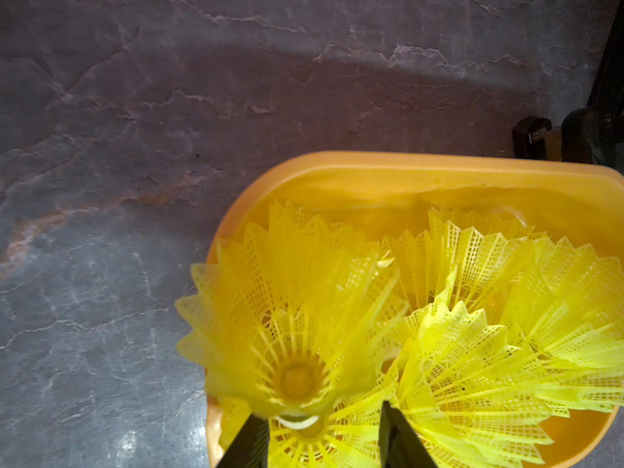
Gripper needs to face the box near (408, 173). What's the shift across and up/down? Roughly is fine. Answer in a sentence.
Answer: 0.03 meters right and 0.06 meters up should do it.
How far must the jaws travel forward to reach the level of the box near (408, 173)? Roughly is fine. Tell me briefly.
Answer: Close to 0.06 meters.
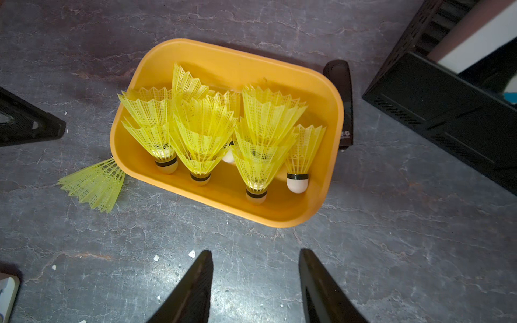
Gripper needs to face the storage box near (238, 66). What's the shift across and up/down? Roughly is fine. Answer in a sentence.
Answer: 0.02 meters left and 0.08 meters up should do it.
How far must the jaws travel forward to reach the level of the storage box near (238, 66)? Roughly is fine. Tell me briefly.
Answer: Close to 0.19 meters.
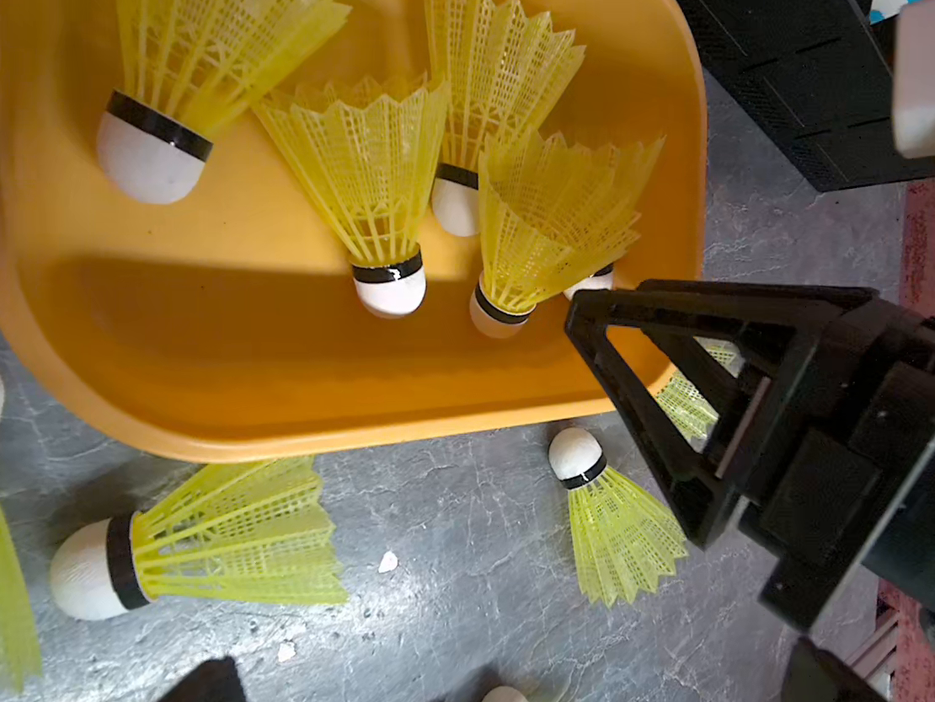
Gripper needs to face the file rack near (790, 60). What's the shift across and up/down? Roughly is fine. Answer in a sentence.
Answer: 0.16 meters right and 0.09 meters up should do it.
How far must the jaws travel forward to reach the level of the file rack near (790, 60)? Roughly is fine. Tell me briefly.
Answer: Close to 0.31 meters.
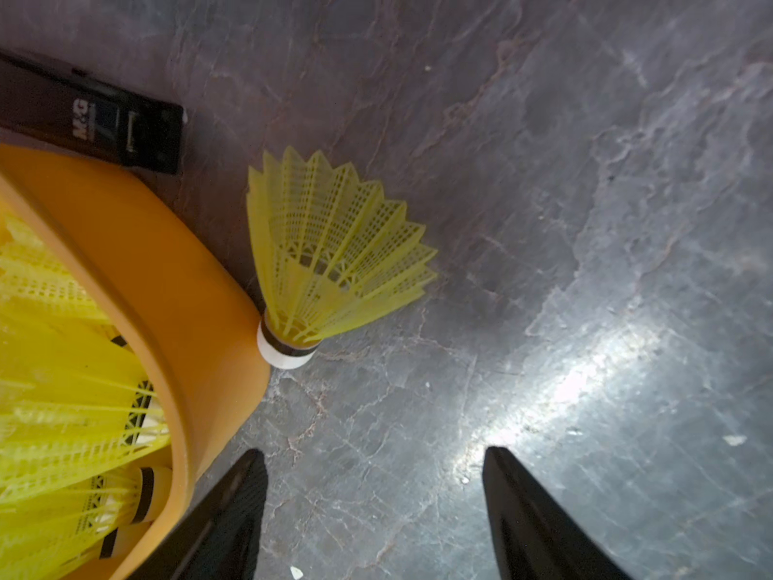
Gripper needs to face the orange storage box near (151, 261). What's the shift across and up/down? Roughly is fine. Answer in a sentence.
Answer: 0.08 meters left and 0.04 meters up should do it.
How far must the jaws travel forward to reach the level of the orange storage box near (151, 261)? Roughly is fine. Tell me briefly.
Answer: Close to 0.04 meters.
